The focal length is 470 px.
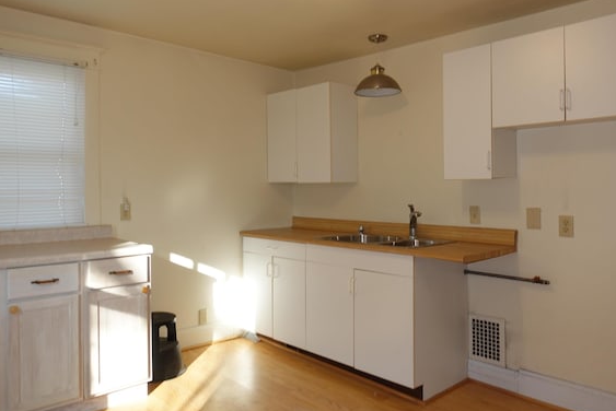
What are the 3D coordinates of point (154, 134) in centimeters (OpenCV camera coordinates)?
(-115, -53, 350)

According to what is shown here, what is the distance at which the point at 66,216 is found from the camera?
3.07 meters

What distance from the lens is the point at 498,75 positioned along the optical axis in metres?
2.75

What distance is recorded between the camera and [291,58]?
398 centimetres

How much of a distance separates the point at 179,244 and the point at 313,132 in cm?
139

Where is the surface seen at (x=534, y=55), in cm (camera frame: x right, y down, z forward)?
(125, -83, 261)

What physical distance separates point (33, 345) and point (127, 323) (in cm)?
49

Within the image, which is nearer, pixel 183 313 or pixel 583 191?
pixel 583 191

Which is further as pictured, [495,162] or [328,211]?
[328,211]

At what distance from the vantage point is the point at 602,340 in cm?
272

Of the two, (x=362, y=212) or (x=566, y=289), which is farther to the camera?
(x=362, y=212)

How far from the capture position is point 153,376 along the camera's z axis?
10.1 feet

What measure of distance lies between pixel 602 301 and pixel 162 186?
298 centimetres

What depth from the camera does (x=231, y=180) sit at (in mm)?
4011

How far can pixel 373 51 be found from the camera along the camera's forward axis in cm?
373

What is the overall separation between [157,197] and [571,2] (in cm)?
301

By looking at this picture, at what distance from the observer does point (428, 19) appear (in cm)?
301

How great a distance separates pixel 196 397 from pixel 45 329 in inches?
38.3

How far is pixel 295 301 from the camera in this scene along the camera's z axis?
3527 millimetres

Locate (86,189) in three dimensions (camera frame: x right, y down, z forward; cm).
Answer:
(-150, -11, 314)

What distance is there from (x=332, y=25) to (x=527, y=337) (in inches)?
93.5
